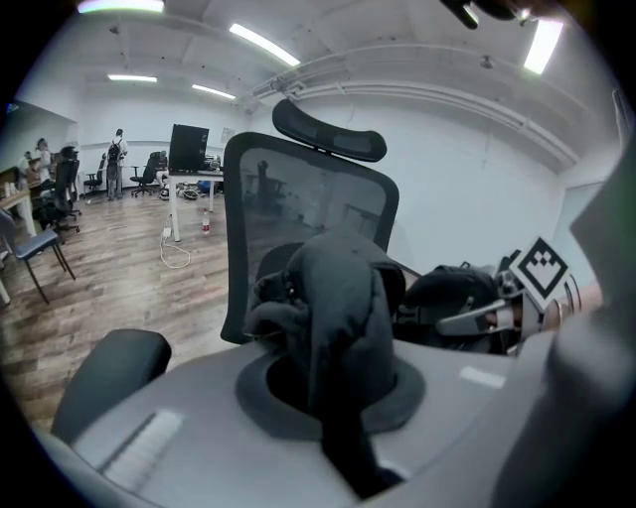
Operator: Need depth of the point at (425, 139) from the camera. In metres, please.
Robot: 1.768 metres
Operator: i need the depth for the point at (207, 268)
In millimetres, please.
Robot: 1151 millimetres
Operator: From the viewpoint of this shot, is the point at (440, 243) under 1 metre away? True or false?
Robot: False
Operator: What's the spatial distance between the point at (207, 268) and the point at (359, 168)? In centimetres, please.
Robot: 141.7 centimetres
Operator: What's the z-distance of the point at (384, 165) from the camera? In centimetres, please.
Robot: 225.0 centimetres
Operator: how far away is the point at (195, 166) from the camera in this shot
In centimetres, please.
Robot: 121.5 centimetres
